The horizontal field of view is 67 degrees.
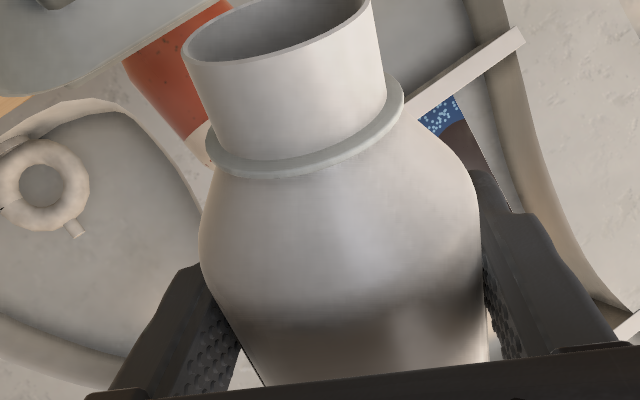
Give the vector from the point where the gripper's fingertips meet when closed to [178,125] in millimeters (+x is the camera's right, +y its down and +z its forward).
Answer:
(-99, -53, 148)

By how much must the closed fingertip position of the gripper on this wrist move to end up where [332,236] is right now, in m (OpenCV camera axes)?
(-0.009, 0.000, -0.069)

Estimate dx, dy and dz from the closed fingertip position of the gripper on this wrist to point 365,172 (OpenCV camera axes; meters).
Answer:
(-0.003, -0.011, -0.068)

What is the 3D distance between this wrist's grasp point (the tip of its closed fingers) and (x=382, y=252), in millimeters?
68

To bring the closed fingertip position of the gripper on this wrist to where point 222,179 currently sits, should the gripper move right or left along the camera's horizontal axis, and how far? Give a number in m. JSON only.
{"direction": "left", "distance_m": 0.030}

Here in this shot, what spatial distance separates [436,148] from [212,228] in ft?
0.157

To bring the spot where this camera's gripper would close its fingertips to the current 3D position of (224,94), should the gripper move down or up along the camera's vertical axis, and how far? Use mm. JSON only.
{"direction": "up", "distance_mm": 23}

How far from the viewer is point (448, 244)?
8.9 centimetres

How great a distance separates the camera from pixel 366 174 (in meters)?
0.084

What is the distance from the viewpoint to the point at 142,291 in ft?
3.366

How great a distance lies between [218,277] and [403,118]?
4.8 centimetres

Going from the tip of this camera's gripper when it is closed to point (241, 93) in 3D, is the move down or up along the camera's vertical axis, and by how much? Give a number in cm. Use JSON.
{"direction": "up", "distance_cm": 2.3}

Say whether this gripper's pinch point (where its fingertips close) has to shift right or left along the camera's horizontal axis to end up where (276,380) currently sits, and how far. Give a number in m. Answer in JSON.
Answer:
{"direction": "left", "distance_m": 0.021}

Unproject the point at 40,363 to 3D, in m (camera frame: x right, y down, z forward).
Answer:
(-0.515, 0.301, 0.889)

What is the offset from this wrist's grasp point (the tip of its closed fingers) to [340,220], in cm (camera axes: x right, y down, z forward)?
(-0.7, -0.3, -6.9)

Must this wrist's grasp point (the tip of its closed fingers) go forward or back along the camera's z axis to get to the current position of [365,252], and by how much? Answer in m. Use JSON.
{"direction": "back", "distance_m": 0.069}

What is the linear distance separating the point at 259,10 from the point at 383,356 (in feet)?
0.238

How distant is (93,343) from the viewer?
3.344ft

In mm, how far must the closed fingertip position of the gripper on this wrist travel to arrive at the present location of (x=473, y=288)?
57

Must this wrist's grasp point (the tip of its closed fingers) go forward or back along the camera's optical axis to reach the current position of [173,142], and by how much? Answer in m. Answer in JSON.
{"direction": "forward", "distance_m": 0.727}
